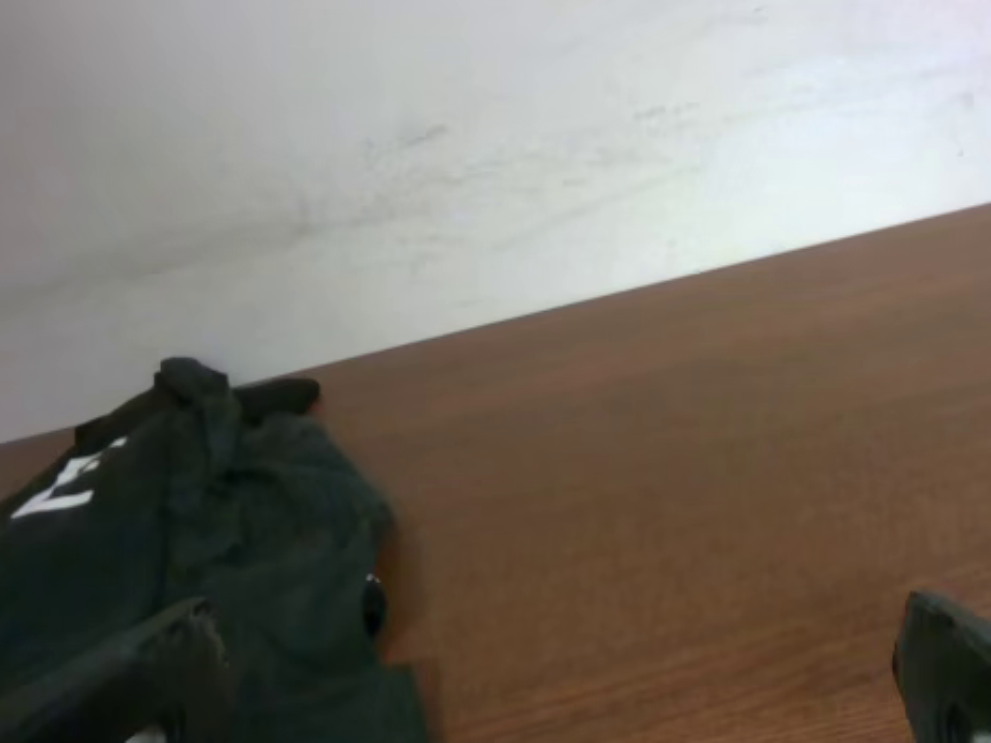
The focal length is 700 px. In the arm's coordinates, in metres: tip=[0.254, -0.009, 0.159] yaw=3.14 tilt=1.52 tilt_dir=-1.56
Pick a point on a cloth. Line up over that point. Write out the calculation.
Cloth: pixel (204, 499)
Spot straight below the gripper: below the picture
Offset right in the picture ≈ -0.256 m
Offset up in the picture ≈ 0.273 m
Picture right, in the arm's axes = (cos(yaw), sin(yaw)) = (cos(3.14), sin(3.14)) = (-1.000, 0.002)
Picture up, in the arm's axes = (-sin(yaw), cos(yaw)) = (-0.002, -1.000)
Move = offset right × picture right + offset up × picture up = -0.256 × (-1.000, 0.002) + 0.273 × (-0.002, -1.000) = (0.255, -0.274) m
Target = tip + move = (0.254, -0.009) + (0.255, -0.274) = (0.509, -0.283) m
Length of the move = √(0.255² + (-0.274)²) = 0.374 m
Lined up before the move (within 0.02 m)? 0.374 ≥ 0.02, so no
